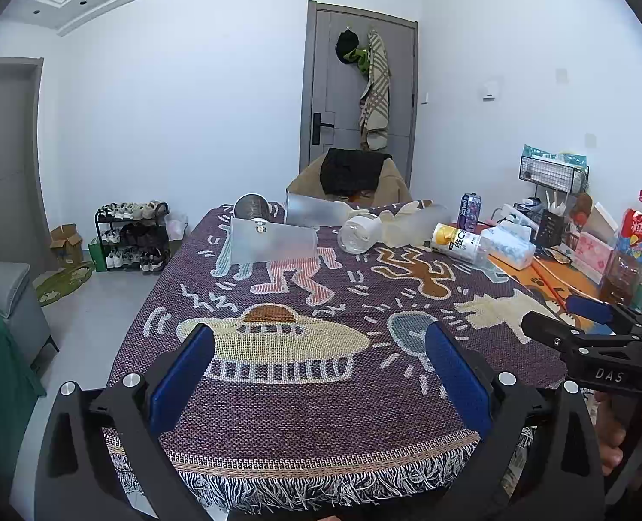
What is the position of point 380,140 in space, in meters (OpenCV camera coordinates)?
(0.419, -0.848, 1.698)

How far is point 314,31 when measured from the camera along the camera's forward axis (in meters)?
1.354

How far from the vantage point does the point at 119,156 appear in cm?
149.3

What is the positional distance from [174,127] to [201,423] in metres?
1.974

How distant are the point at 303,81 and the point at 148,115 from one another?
3.856 ft

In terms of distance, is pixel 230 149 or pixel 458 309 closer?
pixel 458 309

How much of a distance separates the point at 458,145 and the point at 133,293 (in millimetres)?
2361

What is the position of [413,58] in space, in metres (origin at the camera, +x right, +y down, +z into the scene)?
(0.732, -1.583, 1.531)

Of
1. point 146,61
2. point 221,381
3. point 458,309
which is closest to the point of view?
point 221,381

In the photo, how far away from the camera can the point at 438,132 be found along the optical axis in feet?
4.997

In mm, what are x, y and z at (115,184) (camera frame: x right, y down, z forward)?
(-1651, -593, 1583)

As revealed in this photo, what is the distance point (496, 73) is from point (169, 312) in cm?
159.8

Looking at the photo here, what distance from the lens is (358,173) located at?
115.6 centimetres

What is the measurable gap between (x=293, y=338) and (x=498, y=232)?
56.3cm

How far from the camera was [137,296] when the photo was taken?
1488mm

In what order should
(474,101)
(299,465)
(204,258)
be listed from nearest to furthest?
(299,465), (204,258), (474,101)

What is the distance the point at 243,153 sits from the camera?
5.648 ft

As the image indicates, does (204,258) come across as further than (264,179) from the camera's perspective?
No

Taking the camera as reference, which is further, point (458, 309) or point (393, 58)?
point (393, 58)

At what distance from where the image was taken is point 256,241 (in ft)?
1.433

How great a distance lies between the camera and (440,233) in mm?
519

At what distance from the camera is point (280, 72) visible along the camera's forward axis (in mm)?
1492

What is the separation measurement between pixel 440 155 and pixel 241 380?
5.805 ft
